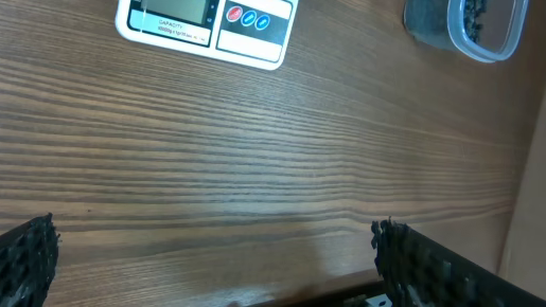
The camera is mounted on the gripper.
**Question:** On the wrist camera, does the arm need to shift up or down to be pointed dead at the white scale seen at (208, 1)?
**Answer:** Up.

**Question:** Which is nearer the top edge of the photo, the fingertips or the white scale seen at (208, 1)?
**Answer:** The white scale seen at (208, 1).

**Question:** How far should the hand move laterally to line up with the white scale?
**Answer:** Left by 1.2 centimetres.

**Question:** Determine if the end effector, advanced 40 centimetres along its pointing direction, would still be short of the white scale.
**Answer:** Nope.

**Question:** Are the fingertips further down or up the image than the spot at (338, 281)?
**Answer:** Up.

